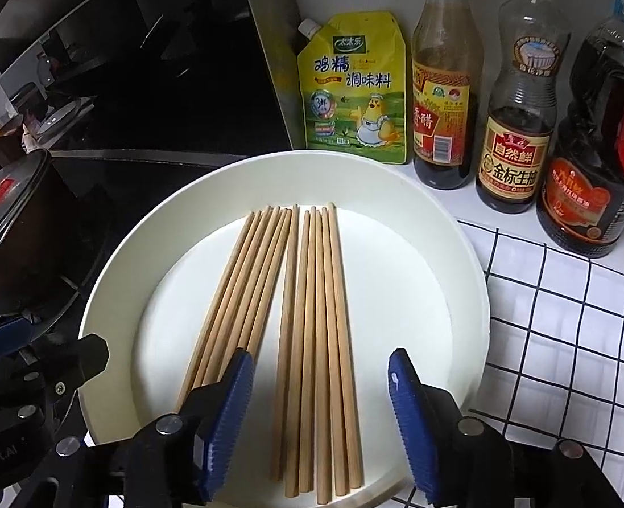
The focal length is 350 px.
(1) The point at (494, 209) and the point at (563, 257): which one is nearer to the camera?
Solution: The point at (563, 257)
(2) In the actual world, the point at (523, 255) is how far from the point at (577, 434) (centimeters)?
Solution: 15.6 cm
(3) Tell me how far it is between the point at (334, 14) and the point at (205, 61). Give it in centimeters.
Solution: 15.0 cm
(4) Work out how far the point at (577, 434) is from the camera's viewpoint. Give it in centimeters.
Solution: 17.6 cm
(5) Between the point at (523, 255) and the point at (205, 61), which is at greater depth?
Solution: The point at (205, 61)
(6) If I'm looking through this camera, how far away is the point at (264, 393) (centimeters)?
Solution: 22.7 cm
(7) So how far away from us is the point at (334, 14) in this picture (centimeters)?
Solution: 31.5 cm
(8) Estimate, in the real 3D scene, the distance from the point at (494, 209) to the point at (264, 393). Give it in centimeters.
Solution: 27.9 cm
